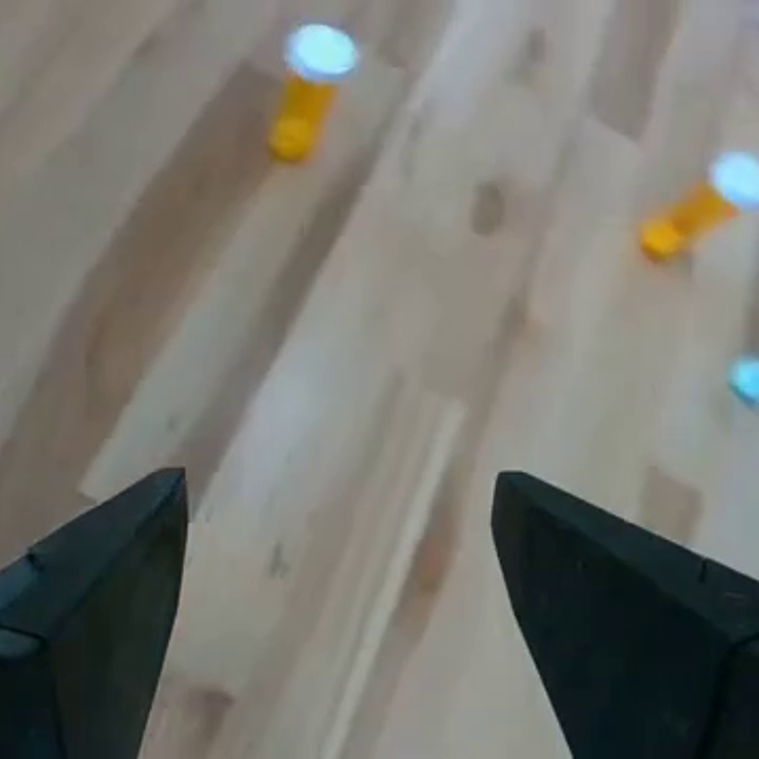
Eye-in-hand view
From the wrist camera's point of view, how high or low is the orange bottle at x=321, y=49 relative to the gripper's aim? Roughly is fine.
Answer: 4 inches up
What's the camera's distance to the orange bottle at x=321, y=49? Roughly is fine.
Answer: Approximately 11 inches
